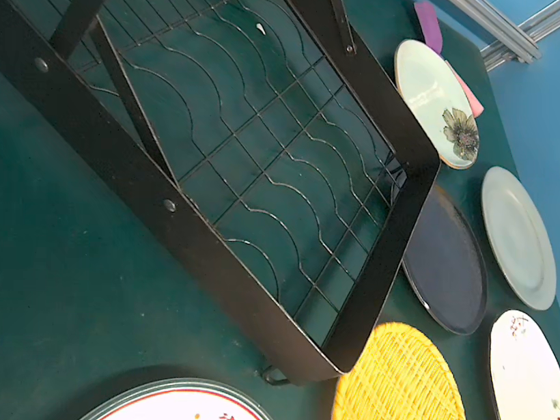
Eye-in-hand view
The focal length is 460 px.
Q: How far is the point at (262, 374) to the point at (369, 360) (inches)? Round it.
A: It's about 4 inches.
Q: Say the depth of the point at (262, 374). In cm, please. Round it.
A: That's 36 centimeters.
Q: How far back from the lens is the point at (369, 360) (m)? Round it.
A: About 0.40 meters from the camera.
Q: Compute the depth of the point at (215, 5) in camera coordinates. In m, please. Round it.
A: The camera is 0.42 meters from the point at (215, 5).
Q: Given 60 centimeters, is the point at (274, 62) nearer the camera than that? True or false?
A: True.
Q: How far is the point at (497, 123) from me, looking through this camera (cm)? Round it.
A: 81 centimeters or so.
